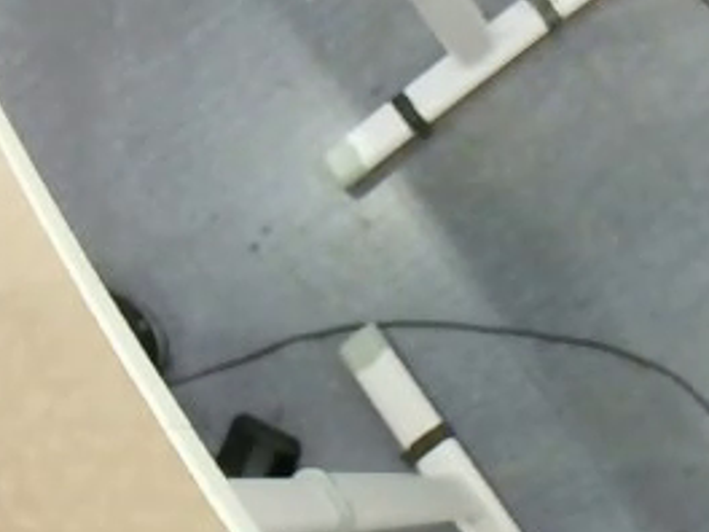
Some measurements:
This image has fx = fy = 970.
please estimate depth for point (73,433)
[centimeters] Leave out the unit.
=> 35.9
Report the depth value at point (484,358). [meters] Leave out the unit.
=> 1.207
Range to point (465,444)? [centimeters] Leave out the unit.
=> 119.5
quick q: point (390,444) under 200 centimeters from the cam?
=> yep
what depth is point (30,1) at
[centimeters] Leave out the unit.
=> 165.2
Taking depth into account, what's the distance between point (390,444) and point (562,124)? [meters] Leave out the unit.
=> 0.466
